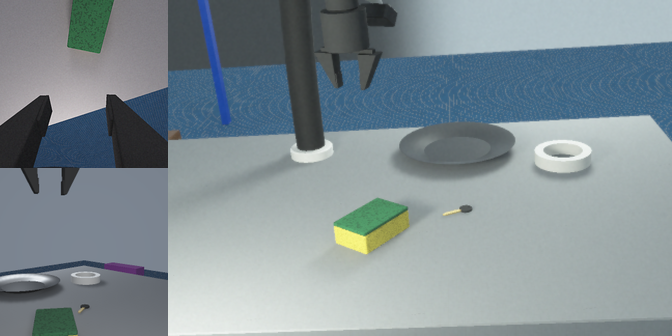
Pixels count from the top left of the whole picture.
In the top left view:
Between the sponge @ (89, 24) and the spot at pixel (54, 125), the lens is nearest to the sponge @ (89, 24).
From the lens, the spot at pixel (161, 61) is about 14 inches away.
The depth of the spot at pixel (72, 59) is 14 inches.
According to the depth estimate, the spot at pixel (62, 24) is 12 inches from the camera.
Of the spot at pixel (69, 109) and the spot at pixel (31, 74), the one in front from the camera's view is the spot at pixel (31, 74).
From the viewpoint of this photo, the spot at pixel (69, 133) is 72 inches away.
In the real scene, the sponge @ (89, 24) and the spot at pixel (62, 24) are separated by 3 inches, point to point.
